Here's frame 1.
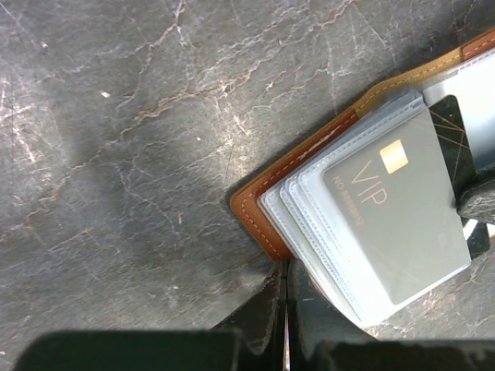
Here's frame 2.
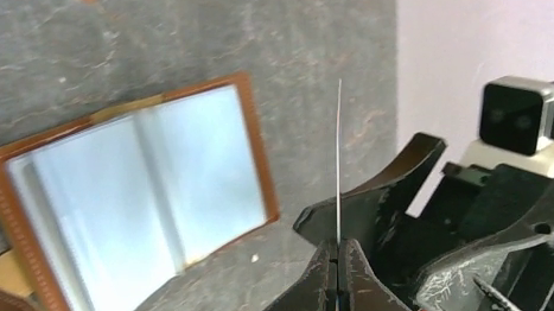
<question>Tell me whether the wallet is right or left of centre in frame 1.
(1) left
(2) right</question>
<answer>2</answer>
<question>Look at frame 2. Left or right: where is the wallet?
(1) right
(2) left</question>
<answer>2</answer>
